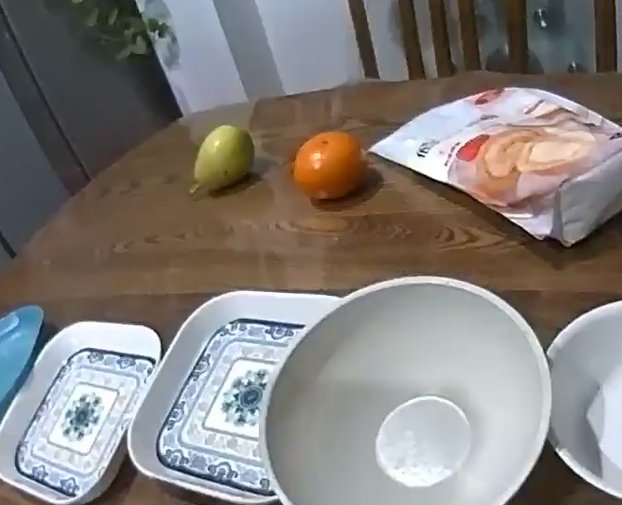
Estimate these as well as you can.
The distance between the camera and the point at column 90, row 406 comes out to 41.8 cm.
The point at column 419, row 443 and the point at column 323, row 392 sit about 6.0 cm from each other.
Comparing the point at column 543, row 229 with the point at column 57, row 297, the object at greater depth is the point at column 57, row 297.
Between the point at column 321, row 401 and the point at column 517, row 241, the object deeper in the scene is the point at column 517, row 241.
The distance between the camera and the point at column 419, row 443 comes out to 29.3 cm.
